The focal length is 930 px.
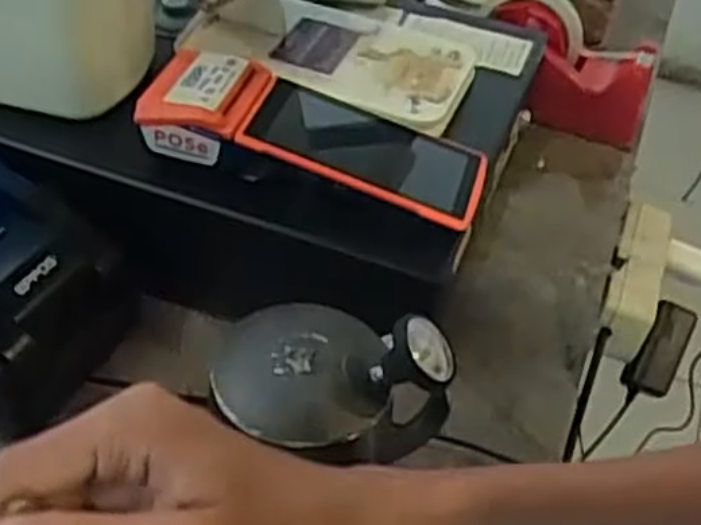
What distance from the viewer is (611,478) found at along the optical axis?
353mm

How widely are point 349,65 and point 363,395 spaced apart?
0.315 meters

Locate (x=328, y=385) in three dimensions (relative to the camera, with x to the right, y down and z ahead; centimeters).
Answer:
(-1.1, 5.8, 44.0)

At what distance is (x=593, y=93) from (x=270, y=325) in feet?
1.615

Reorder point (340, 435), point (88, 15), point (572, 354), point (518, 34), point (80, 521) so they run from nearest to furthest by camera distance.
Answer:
1. point (80, 521)
2. point (340, 435)
3. point (88, 15)
4. point (572, 354)
5. point (518, 34)

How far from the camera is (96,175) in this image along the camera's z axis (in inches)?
23.63

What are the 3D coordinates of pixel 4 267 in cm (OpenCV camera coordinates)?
(-22.0, 0.3, 58.6)

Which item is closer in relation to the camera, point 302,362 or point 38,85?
point 302,362

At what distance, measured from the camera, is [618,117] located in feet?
2.810

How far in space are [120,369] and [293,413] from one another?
20.7 centimetres

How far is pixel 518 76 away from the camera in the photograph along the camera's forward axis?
746 millimetres

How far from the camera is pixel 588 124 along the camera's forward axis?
852 mm

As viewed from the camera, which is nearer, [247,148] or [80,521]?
[80,521]

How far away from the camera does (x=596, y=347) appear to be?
73.6 centimetres

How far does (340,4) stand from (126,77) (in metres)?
0.227

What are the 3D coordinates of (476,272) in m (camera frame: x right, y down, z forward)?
(0.096, 0.008, 0.708)

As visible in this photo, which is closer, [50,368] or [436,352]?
[436,352]

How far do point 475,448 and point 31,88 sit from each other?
36.9 cm

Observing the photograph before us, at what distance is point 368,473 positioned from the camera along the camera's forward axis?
1.041 feet

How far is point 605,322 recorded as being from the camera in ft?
2.386

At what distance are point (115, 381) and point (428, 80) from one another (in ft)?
1.019

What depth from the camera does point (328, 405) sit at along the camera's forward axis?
0.433 meters

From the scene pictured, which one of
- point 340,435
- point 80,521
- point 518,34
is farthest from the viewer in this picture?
point 518,34
